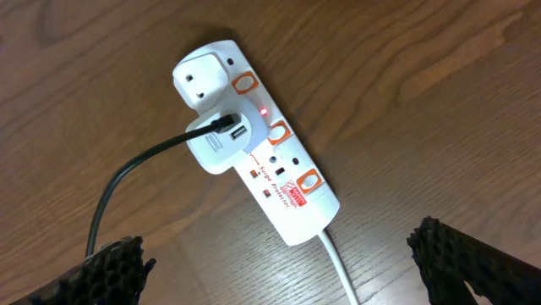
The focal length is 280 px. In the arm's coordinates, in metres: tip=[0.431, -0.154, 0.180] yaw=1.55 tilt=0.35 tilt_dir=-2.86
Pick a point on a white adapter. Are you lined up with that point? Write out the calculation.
White adapter: pixel (221, 88)
Going straight down, the gripper lands at: (287, 172)
Error right in the picture ~ -0.062 m
Error up in the picture ~ 0.077 m
Picture right, in the arm's axes = (cos(yaw), sin(yaw)) = (cos(1.55), sin(1.55)) = (0.021, 1.000)
Picture up, in the arm's axes = (-sin(yaw), cos(yaw)) = (-1.000, 0.021)
Move = error right * picture right + error up * picture up = -0.062 * (0.021, 1.000) + 0.077 * (-1.000, 0.021) = (-0.078, -0.060) m
Goal = tip + move = (0.431, -0.154) + (-0.078, -0.060) = (0.353, -0.214) m
Length of the move = sqrt((-0.078)**2 + (-0.060)**2) = 0.098 m
Lined up (within 0.02 m)? 0.098 >= 0.02, so no
